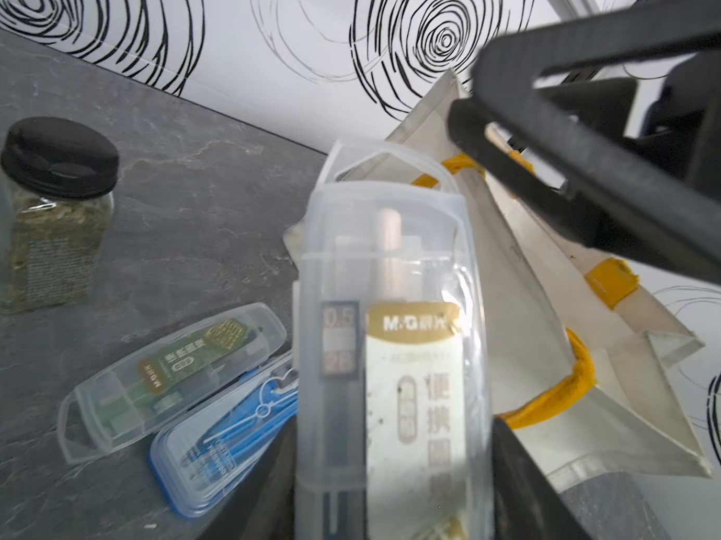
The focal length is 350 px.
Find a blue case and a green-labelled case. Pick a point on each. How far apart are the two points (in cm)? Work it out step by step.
Blue case: at (225, 445), depth ≈ 21.1 cm
Green-labelled case: at (180, 374), depth ≈ 22.0 cm
Gap across the image ≈ 4.9 cm
Depth gap = 22.0 - 21.1 = 0.9 cm
Straight-line distance = √(gap across the image² + depth gap²) = √(4.9² + 0.9²) = 5.0 cm
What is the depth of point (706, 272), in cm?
8.1
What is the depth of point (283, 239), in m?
0.384
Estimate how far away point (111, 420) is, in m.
0.187
